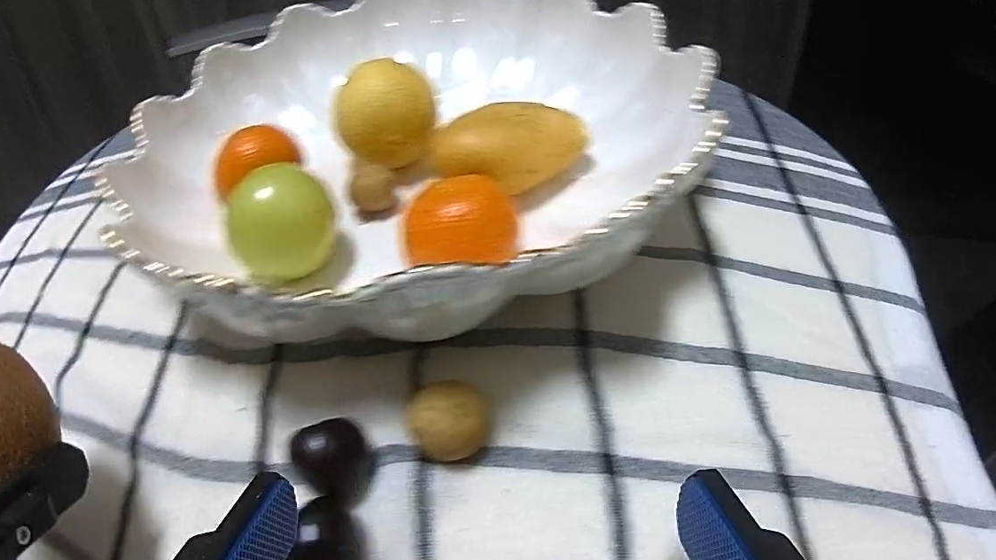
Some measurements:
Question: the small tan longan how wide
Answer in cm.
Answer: 2.7 cm

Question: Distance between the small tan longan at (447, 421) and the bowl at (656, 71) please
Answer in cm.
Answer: 19.6 cm

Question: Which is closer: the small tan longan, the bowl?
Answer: The small tan longan

